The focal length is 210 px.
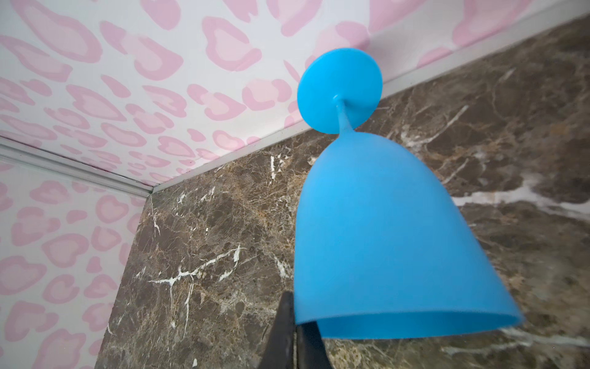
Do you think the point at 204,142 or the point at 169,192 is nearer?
the point at 204,142

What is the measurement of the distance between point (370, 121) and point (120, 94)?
0.358 meters

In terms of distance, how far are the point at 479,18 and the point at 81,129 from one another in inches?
24.14

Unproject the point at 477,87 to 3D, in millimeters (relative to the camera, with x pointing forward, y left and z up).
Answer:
(182, -163, 81)

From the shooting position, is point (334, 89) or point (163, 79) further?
point (163, 79)

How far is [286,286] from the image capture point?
233mm

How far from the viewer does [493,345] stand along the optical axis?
5.16 inches

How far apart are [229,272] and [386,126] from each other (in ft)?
0.888

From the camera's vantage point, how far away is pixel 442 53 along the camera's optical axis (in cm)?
22.1

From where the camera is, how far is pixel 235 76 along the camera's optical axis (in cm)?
27.0

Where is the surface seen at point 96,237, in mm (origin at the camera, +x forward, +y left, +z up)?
(538, 515, -127)

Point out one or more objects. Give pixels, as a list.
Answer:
- blue wine glass [376,239]

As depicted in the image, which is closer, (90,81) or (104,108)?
(90,81)

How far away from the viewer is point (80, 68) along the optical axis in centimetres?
27.3

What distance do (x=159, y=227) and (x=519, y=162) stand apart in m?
0.588

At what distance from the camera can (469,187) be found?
0.536ft

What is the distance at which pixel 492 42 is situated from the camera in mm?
193

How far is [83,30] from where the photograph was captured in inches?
9.01
